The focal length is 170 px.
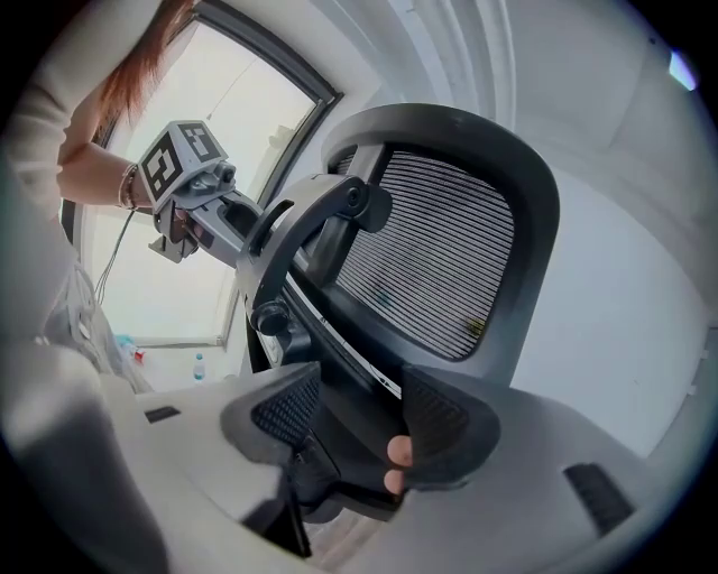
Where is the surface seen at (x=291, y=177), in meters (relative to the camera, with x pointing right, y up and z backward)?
(-0.309, 0.476, -0.652)

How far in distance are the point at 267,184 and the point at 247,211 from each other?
657 mm

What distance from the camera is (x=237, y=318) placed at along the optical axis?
772 mm

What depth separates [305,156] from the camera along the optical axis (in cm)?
62.1

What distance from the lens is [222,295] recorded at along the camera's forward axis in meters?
0.773

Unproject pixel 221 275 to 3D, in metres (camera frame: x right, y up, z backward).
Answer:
(-0.729, 0.048, -0.744)

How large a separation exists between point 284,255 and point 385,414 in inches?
4.50

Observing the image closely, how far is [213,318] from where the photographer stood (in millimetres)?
786

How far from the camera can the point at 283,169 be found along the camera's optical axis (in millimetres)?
654

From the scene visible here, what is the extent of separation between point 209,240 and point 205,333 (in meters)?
1.050

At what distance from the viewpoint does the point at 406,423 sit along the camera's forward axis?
3.27 inches

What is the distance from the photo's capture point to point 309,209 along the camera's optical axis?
3.57 inches

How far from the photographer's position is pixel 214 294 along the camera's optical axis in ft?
2.463

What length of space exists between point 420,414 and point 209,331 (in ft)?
3.898

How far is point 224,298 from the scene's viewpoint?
0.782m

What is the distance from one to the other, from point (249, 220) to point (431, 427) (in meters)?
0.267

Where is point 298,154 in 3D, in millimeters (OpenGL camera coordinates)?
(-284, 602, -644)
